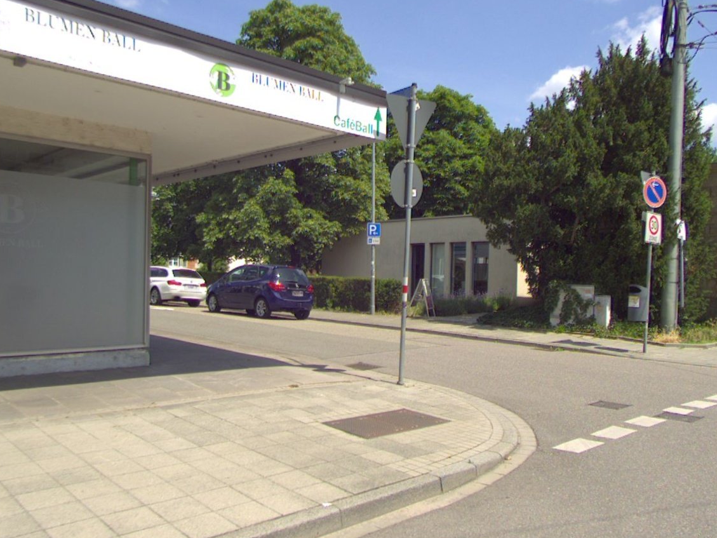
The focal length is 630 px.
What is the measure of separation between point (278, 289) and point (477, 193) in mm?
6575

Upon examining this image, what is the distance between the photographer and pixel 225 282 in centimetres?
1972

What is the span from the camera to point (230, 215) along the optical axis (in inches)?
1040

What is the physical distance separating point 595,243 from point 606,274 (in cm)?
162

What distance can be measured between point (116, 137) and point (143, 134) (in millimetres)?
374

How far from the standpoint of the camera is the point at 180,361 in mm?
8416

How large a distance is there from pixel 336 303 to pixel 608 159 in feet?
31.1

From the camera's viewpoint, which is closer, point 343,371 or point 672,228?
point 343,371

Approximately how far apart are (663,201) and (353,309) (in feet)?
31.5

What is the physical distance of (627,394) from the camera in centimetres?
790

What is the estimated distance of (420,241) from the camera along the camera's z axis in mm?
25752

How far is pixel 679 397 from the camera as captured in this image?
7.85m

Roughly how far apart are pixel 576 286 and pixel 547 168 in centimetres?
297

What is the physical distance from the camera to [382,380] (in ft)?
27.0

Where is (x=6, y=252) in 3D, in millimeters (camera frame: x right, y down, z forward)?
(-4075, -187, 7036)

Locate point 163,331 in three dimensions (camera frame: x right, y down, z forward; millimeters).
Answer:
(-4101, 1261, 12965)

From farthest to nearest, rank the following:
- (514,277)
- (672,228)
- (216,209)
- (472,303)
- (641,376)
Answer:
(216,209), (514,277), (472,303), (672,228), (641,376)

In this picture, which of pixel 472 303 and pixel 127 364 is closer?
pixel 127 364

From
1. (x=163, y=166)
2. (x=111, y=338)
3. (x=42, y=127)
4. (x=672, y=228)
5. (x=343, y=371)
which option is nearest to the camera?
(x=42, y=127)

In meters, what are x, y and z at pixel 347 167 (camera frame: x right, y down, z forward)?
(-0.57, -4.45, 28.92)

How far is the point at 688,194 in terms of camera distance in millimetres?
17030

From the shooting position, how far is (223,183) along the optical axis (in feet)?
96.6

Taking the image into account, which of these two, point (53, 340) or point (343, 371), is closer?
point (53, 340)
